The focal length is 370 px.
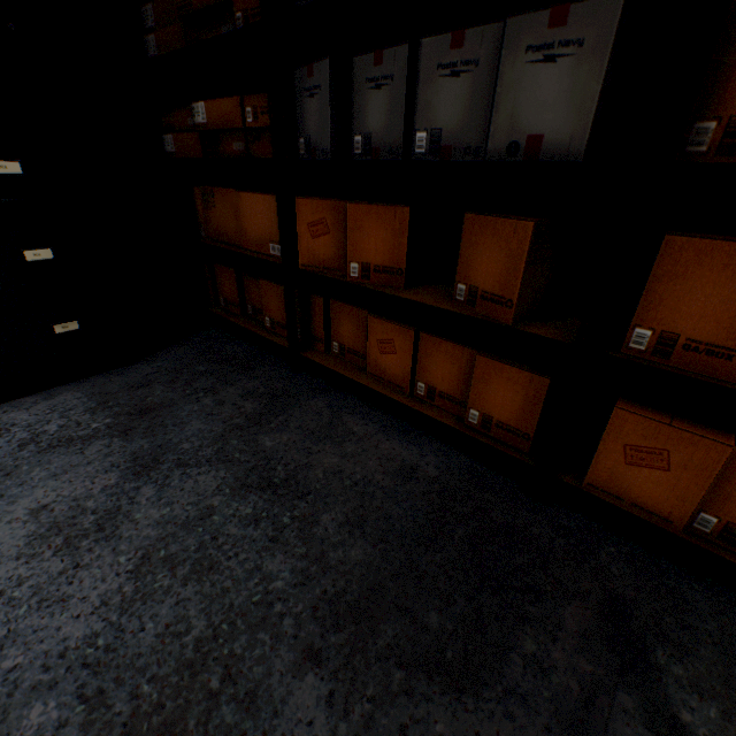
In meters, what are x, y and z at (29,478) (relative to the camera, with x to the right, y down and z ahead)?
(-1.12, 0.37, 1.21)

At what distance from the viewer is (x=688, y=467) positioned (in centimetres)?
89

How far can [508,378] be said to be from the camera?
3.82ft

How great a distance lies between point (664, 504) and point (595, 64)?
3.44ft

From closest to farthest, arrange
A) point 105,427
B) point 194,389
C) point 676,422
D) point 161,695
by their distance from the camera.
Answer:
1. point 161,695
2. point 676,422
3. point 105,427
4. point 194,389

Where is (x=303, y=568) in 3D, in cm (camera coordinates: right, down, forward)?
(-17, 53, 97)

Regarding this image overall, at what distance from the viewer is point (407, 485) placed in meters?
1.23

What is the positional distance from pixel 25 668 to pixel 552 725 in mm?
1063

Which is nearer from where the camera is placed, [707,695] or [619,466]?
[707,695]

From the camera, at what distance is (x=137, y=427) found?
57.7 inches

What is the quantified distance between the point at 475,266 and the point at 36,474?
5.21ft

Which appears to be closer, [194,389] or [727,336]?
[727,336]

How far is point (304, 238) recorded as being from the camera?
5.05 ft

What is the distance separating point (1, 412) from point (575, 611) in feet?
7.08

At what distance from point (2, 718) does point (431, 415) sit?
1254mm

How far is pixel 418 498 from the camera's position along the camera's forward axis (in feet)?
3.88

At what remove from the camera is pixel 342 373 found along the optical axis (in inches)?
65.3

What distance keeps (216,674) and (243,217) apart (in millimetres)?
1788

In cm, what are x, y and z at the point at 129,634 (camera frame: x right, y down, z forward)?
(-53, 59, 82)

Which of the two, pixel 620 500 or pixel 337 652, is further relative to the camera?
pixel 620 500

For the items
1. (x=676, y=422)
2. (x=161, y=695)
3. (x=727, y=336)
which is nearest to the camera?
(x=161, y=695)

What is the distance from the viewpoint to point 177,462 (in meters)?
1.30

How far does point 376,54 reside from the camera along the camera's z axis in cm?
110
